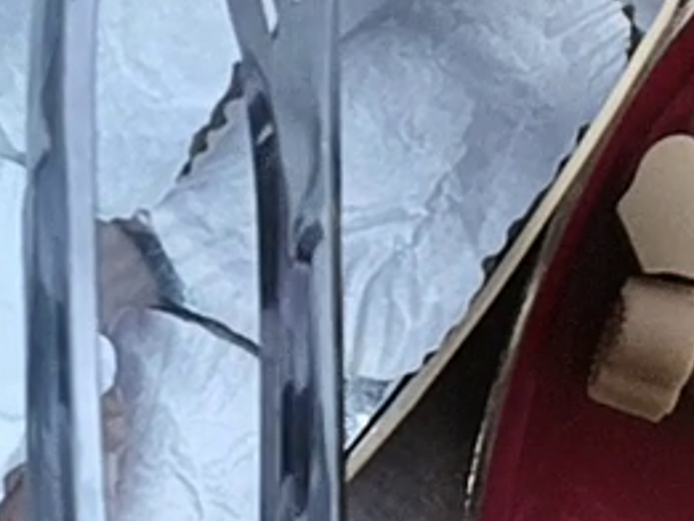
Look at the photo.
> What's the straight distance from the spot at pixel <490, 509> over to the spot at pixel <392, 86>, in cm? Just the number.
8.4
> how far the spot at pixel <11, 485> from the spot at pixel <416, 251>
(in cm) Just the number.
10.0
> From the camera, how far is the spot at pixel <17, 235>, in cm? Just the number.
18.2
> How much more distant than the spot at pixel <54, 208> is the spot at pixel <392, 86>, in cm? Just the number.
10.0
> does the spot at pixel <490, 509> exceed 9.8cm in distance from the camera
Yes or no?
Yes.
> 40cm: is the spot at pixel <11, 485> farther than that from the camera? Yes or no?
No.
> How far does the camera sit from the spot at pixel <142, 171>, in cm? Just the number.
17.8
